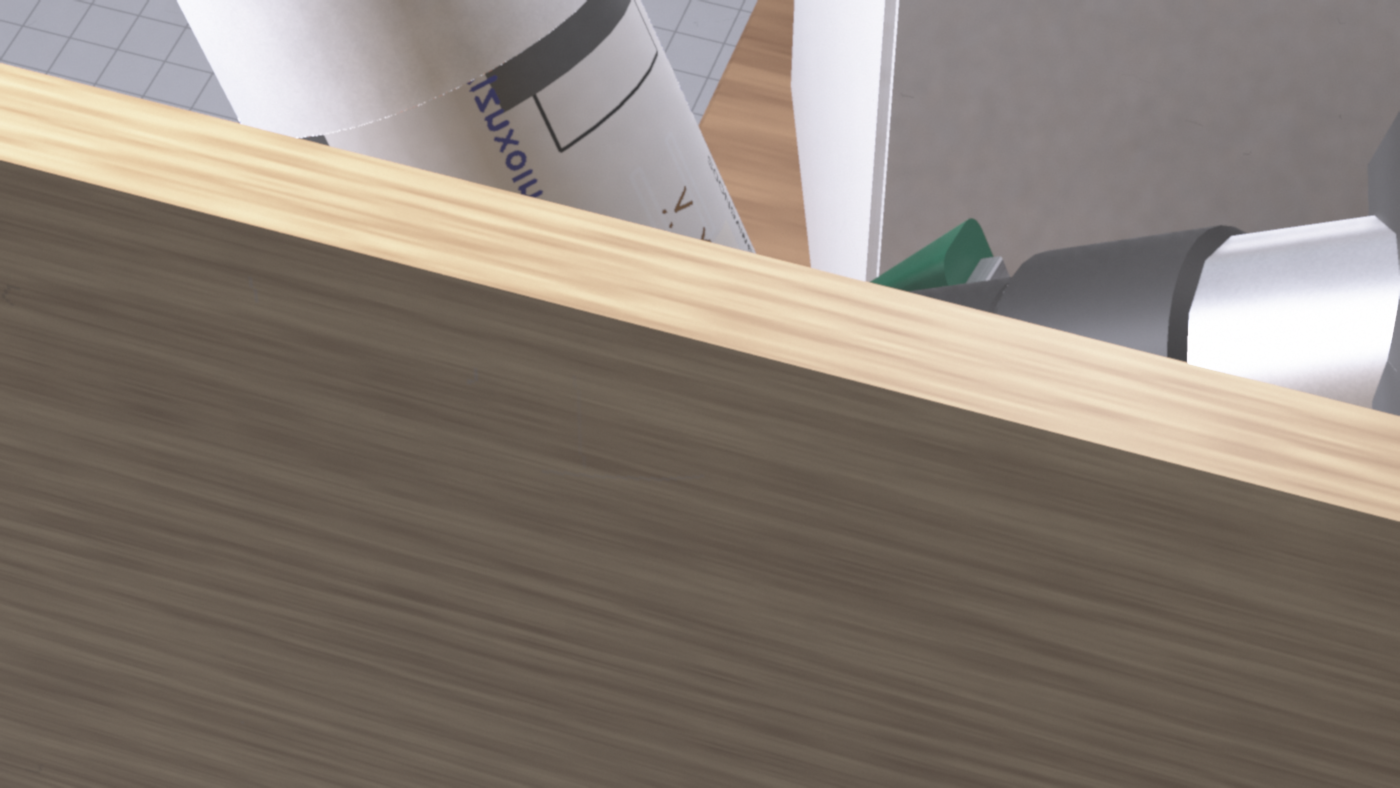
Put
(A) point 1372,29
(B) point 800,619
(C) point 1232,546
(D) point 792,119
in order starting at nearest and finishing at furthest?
(C) point 1232,546, (B) point 800,619, (A) point 1372,29, (D) point 792,119

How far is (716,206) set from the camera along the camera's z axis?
754 millimetres

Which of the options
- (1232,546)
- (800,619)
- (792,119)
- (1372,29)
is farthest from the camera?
(792,119)

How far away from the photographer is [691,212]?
0.744 m

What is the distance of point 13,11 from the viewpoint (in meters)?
2.453

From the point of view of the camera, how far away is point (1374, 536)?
522 mm

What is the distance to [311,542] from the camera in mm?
613

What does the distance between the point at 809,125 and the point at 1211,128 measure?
9.56 inches

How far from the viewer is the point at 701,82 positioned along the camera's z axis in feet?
7.922

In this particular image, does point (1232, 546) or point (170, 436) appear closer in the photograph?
point (1232, 546)

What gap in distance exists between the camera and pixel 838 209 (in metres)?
1.094

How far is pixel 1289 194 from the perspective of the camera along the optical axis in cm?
99.5

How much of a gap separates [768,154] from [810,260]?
53 mm

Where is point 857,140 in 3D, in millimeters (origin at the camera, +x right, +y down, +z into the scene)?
(46, -74, 1024)

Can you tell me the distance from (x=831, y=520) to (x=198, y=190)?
0.113 m

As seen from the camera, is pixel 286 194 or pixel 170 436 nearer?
pixel 286 194

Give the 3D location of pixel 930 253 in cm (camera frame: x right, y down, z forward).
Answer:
(5.2, -3.2, 79.4)

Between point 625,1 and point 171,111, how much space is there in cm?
18.2

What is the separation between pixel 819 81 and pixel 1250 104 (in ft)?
0.696

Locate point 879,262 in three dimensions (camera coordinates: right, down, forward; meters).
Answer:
(0.051, -0.038, 1.006)

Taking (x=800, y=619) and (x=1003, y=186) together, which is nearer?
(x=800, y=619)

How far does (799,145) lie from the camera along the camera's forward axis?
123.7 cm

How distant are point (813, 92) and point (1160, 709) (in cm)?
62.0
